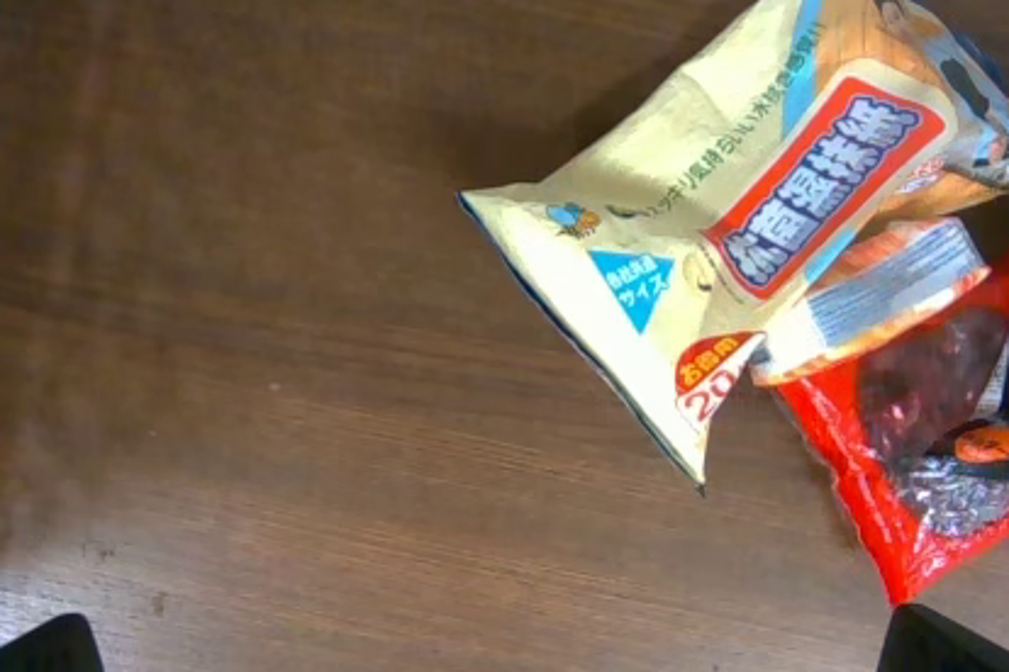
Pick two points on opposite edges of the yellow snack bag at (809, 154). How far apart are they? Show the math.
Physical span ≈ 17.8 cm
Edges: (575, 344), (952, 39)
Apparent span = √((952 − 575)² + (344 − 39)²) = 485 px
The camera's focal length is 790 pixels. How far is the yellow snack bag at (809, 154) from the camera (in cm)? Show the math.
Distance = focal length × physical span / apparent span = 790 × 17.8 / 485 = 29.0 cm
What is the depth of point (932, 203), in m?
0.288
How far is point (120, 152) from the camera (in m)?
0.331
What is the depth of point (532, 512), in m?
0.337
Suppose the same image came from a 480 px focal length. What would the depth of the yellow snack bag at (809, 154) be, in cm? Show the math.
Distance = focal length × physical span / apparent span = 480 × 17.8 / 485 = 17.6 cm
